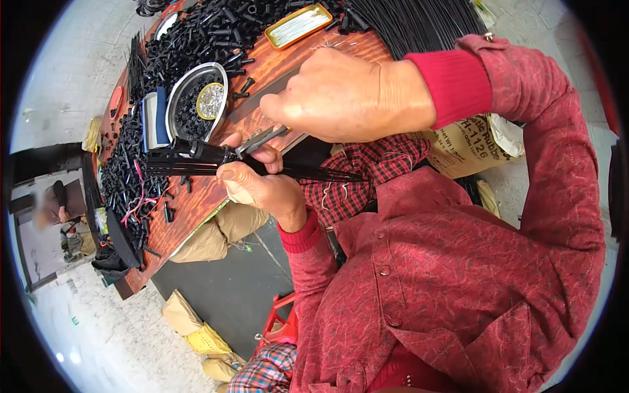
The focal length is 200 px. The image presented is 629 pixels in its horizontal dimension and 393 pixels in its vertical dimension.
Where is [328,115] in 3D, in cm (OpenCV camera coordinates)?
(0.8, -5.5, 13.8)

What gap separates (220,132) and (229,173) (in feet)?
0.95

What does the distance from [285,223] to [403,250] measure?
5.92 inches

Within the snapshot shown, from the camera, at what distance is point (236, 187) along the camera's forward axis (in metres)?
0.21

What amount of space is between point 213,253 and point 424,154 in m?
1.10

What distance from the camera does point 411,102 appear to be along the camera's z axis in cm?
11.6

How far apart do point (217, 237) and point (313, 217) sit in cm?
81.6

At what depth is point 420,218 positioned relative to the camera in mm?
246

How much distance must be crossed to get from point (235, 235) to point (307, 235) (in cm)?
93.4

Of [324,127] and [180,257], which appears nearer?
[324,127]

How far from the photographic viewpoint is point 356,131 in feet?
0.47

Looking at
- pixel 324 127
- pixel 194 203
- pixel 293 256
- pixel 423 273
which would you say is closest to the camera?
pixel 324 127

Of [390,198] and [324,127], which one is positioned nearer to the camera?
[324,127]

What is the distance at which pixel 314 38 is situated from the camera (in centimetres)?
34.3

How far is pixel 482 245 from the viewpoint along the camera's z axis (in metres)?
0.13

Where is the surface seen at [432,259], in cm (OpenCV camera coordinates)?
(11.4, 6.8, 16.9)

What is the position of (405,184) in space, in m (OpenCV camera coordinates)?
(0.202, -0.015, 0.434)

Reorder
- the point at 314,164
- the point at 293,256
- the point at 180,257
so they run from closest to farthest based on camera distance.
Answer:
the point at 293,256 → the point at 314,164 → the point at 180,257

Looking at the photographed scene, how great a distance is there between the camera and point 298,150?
0.62 meters

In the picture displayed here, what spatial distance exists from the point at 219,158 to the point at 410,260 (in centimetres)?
23.1

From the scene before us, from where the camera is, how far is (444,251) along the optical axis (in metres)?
0.16

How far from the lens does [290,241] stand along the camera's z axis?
0.28 metres
